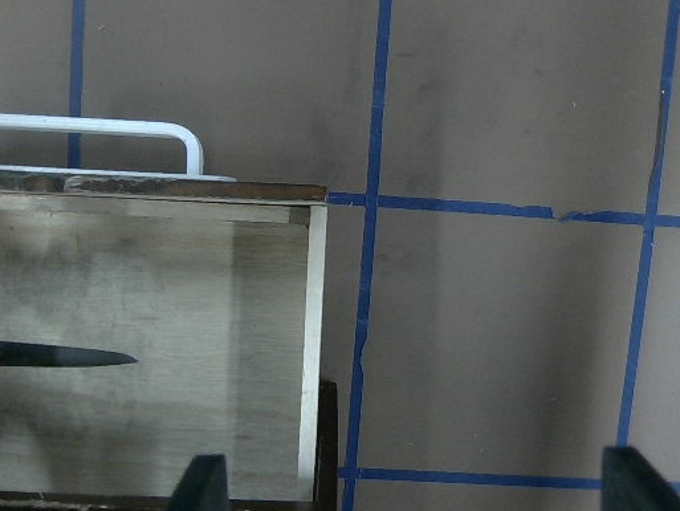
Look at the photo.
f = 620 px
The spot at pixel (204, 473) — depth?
approximately 5.4 inches
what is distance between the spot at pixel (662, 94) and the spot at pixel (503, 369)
approximately 10.5 inches
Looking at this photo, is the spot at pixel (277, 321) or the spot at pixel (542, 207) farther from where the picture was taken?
the spot at pixel (542, 207)
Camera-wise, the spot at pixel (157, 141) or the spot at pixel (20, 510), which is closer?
the spot at pixel (20, 510)
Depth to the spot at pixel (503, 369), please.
approximately 21.0 inches
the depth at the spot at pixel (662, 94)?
approximately 19.6 inches
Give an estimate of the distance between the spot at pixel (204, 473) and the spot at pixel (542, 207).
approximately 17.1 inches
